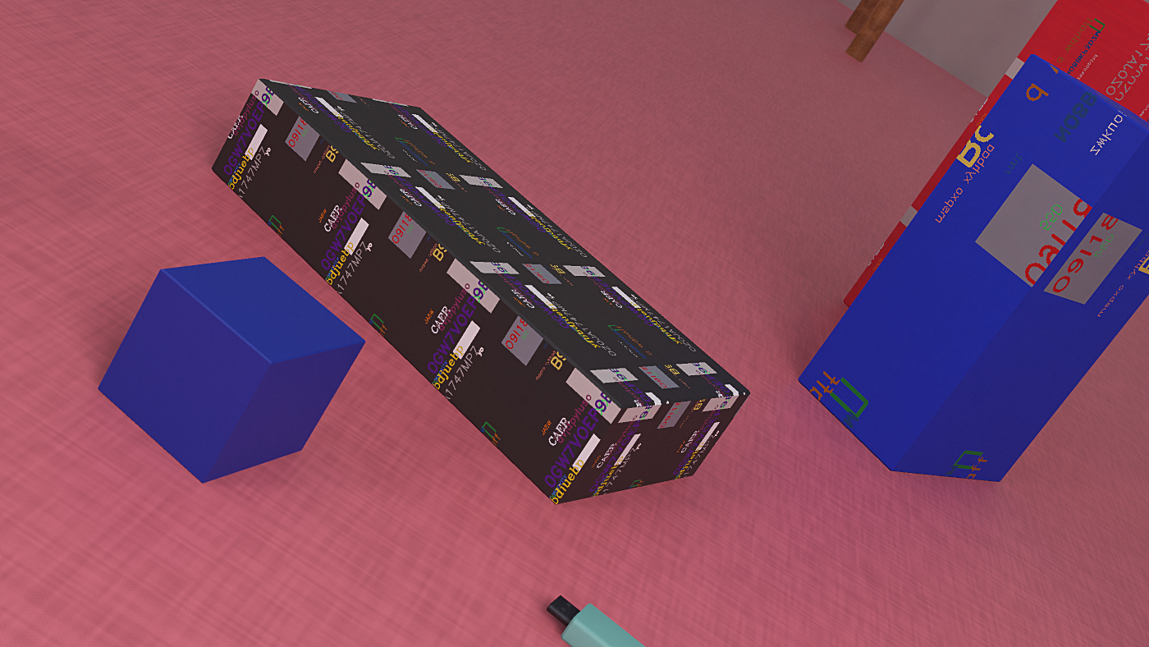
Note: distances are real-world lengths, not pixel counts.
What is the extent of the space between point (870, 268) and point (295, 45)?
337 mm

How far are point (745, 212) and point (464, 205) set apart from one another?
16.62 inches

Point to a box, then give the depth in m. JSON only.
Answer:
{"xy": [997, 285], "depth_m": 0.608}

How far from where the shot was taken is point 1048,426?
855mm

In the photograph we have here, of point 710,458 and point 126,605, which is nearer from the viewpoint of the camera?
point 126,605

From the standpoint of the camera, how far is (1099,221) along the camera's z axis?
597mm

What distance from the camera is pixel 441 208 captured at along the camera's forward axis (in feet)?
1.58

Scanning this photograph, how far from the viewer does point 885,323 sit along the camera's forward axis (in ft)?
2.10

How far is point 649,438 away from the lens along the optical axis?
455 mm

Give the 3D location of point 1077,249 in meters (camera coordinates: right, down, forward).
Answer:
(0.200, -0.030, 0.601)

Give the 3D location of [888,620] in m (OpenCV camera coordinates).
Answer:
(0.104, 0.098, 0.497)

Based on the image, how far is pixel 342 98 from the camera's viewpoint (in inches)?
20.56

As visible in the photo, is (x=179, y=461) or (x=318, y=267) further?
(x=318, y=267)

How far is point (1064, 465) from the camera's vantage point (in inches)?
31.46

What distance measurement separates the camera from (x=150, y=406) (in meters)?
0.35

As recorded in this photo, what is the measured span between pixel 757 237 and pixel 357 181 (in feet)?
1.38

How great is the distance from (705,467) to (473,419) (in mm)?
107

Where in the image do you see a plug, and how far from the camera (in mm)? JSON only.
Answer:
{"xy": [589, 626], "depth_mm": 373}
